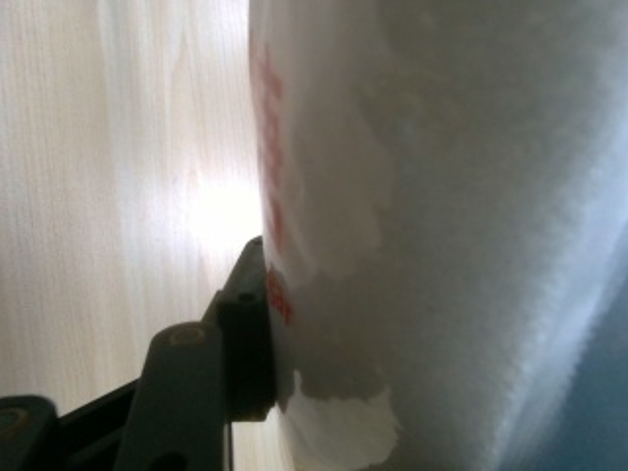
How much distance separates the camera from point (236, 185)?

0.316 m

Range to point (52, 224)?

0.166 m

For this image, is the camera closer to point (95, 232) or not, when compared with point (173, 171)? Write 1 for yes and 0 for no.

1

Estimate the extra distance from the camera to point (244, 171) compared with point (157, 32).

0.089 m

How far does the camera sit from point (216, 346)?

0.070 m

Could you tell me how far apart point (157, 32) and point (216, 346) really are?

0.227 m

